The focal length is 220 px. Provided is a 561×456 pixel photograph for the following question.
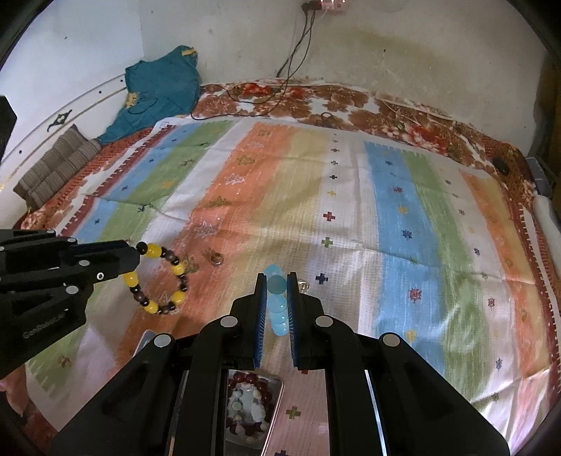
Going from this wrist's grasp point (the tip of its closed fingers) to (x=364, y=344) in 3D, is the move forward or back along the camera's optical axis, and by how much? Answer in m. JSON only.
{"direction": "back", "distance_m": 0.061}

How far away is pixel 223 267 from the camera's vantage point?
29.0cm

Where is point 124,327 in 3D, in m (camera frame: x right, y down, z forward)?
(-0.207, 0.131, 0.209)

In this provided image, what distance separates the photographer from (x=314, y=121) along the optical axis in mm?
612

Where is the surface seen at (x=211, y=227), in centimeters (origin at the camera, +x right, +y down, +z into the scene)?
(-11.0, -0.3, 33.5)

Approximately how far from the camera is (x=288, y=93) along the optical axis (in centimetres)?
73.4

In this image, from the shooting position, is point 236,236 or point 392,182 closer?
point 236,236

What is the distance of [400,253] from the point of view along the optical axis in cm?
29.7

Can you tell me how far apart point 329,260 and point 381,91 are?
800mm

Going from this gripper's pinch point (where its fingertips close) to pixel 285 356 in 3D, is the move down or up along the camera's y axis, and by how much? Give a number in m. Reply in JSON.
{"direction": "down", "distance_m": 0.106}

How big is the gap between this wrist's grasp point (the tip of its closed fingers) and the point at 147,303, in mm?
117

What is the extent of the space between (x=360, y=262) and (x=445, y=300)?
0.155 meters

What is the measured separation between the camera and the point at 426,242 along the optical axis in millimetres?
310

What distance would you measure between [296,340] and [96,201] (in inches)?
21.64

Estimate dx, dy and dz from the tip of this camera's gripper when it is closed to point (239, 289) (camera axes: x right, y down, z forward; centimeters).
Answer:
(-5.3, 4.1, 13.8)

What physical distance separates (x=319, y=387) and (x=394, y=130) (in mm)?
728

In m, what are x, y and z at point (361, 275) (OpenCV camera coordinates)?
(0.109, 0.062, 0.272)

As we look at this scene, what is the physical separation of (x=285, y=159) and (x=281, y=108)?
12.80 inches

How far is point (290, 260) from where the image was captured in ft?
0.968

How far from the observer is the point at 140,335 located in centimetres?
20.8

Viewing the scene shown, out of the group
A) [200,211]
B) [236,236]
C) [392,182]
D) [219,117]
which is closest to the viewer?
[236,236]

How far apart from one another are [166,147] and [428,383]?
2.209ft

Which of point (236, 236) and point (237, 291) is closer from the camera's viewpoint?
point (237, 291)

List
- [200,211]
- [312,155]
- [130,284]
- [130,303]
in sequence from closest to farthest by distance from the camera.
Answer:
[130,284]
[130,303]
[200,211]
[312,155]

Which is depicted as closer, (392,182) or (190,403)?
(190,403)

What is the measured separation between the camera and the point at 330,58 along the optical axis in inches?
25.31

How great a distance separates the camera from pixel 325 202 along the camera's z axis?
0.365 m
